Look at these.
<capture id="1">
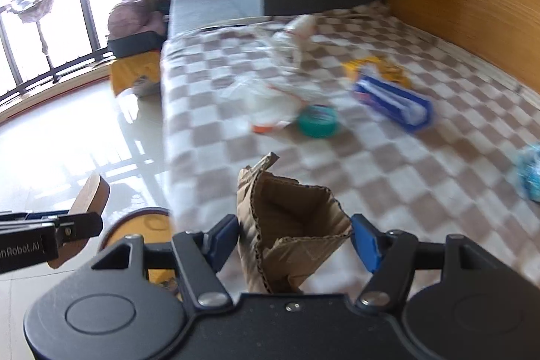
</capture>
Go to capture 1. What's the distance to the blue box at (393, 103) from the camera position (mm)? I'd say 319 millimetres.
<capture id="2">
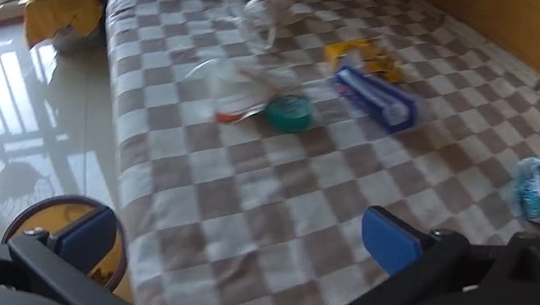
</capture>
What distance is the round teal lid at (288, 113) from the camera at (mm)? Around 403 millimetres.
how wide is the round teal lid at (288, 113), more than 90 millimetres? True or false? False.
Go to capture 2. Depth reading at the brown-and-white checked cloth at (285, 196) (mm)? Estimated at 333 millimetres.
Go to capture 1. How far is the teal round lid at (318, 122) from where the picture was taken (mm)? Close to 318 millimetres.
